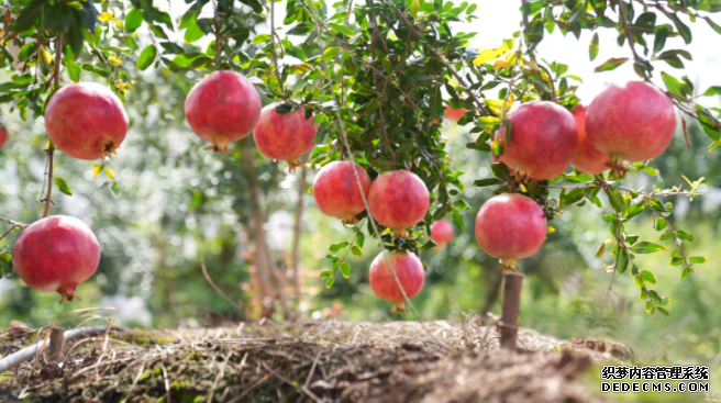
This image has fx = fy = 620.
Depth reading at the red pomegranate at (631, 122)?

approximately 65.5cm

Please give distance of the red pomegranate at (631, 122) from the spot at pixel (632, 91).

approximately 3.6cm

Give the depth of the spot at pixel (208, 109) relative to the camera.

approximately 71.6cm

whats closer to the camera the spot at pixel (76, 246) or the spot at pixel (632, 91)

the spot at pixel (632, 91)

